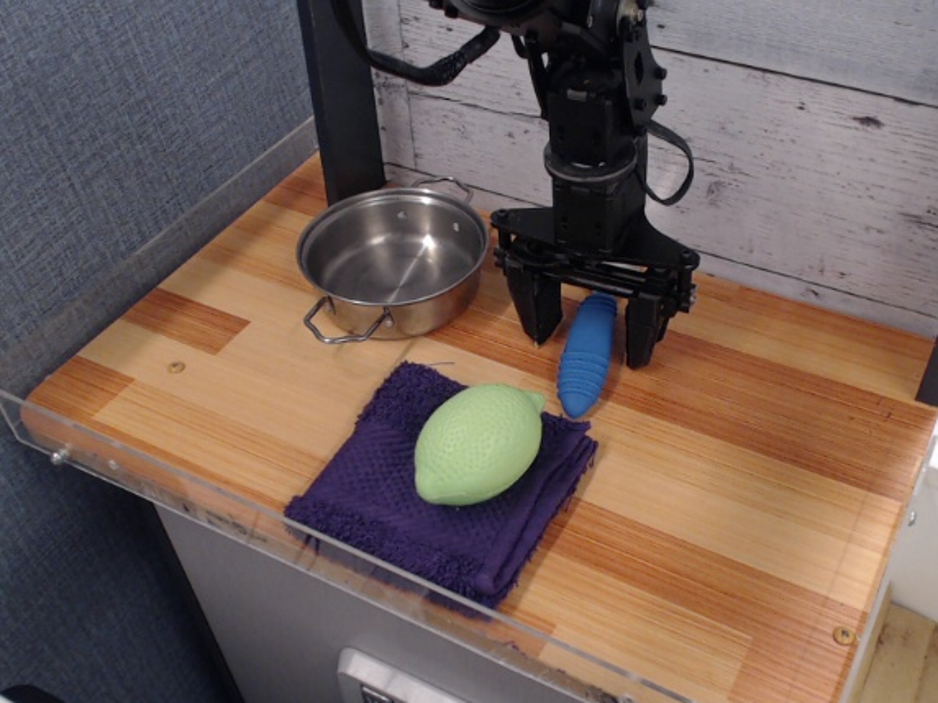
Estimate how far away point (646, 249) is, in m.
0.456
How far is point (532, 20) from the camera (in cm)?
31.6
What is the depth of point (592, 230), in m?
0.448
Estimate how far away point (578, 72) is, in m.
0.415
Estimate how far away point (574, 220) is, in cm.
44.8
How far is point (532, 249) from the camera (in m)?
0.483
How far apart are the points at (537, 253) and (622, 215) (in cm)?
5.4
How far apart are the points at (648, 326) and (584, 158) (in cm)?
8.9
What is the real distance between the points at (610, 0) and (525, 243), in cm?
14.5
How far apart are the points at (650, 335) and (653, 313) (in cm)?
1.4
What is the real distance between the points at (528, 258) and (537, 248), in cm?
0.9
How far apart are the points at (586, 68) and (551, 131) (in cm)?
3.0
